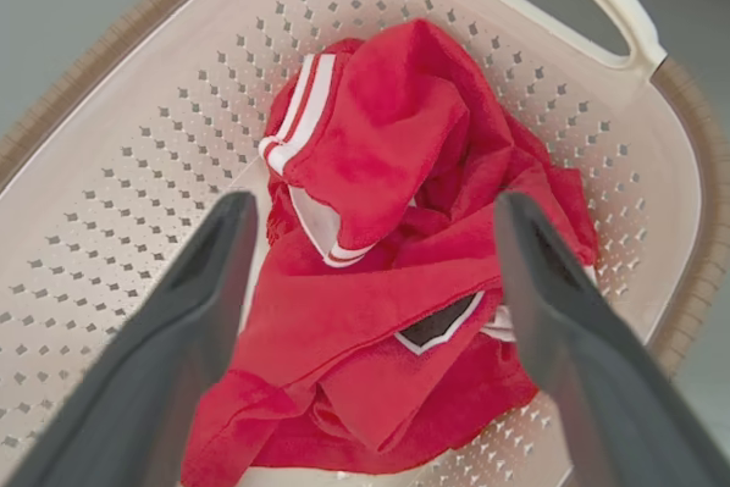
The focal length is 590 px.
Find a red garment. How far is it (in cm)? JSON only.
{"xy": [397, 147], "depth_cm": 23.7}
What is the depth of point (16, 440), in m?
0.24
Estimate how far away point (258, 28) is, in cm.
27.8
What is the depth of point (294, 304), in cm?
24.4
